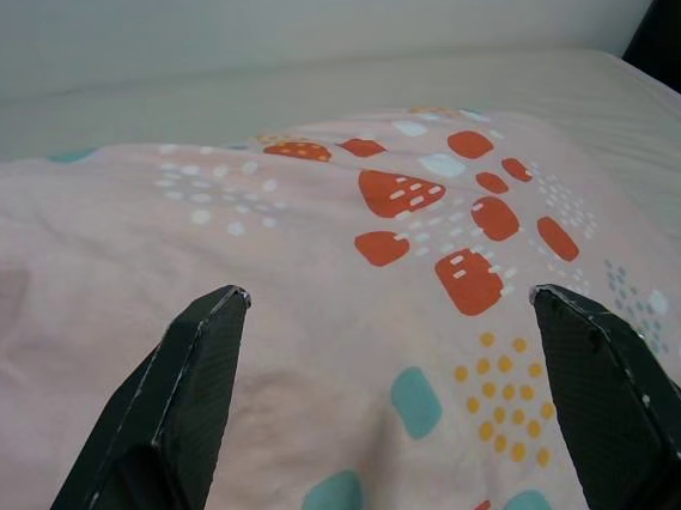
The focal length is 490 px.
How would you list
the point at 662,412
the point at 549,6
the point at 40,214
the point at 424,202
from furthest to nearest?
the point at 549,6 > the point at 424,202 > the point at 40,214 > the point at 662,412

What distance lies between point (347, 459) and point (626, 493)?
11.4 cm

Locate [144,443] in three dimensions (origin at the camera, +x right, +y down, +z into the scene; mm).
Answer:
(-27, 26, 68)

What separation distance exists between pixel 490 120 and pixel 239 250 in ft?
0.776

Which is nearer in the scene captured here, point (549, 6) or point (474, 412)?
point (474, 412)

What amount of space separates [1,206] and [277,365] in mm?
116

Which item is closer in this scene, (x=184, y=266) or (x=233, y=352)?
(x=233, y=352)

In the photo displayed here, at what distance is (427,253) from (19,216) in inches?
6.64

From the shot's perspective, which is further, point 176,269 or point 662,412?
point 176,269

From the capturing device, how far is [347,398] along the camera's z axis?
0.182 metres

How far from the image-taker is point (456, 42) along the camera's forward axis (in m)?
0.864

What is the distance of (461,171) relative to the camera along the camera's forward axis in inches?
11.41

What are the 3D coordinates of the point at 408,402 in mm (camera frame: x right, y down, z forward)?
(27, 58, 191)

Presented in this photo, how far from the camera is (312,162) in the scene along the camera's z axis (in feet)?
0.845

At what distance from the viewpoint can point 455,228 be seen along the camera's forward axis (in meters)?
0.255

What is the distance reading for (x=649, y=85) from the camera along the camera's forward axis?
0.901 m

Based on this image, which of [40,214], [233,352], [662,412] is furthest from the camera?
[40,214]

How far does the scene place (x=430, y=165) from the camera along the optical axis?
0.928 ft

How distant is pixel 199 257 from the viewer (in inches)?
7.49

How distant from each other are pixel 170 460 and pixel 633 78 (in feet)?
3.543

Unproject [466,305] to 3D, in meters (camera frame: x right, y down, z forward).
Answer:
(0.058, 0.024, 0.226)

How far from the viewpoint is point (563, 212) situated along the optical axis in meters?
0.311

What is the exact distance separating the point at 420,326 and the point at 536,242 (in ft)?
0.361
